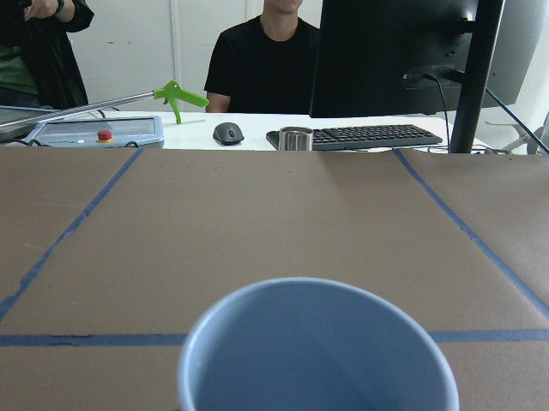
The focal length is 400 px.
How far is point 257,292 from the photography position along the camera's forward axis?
14.5 cm

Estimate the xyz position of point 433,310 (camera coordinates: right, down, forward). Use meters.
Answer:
(0.119, 0.080, 0.298)

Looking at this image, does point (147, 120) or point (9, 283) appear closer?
point (9, 283)

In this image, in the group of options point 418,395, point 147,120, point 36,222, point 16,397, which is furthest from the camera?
point 147,120

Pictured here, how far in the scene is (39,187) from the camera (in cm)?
47.4

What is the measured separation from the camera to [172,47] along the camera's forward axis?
2.330 m

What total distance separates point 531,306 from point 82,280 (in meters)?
0.352

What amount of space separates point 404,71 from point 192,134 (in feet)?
1.862

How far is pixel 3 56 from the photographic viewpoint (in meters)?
1.384

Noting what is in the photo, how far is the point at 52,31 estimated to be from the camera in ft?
4.935

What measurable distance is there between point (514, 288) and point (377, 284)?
0.370ft

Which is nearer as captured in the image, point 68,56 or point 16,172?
point 16,172

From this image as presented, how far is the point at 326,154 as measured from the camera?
24.33 inches

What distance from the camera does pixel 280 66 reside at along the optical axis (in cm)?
141.5

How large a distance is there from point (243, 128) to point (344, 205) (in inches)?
28.15

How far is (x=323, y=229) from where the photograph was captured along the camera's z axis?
403 millimetres

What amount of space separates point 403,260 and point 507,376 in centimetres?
12.9

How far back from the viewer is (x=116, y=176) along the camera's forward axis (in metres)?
0.512

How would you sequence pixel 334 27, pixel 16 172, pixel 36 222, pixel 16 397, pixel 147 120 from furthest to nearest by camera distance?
pixel 147 120 > pixel 334 27 > pixel 16 172 > pixel 36 222 > pixel 16 397

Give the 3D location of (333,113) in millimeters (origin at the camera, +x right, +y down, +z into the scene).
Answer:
(101, -159, 692)

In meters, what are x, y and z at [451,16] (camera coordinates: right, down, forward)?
(0.305, -0.326, 0.687)

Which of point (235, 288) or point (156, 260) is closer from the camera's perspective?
point (235, 288)

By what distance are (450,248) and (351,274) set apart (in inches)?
4.45
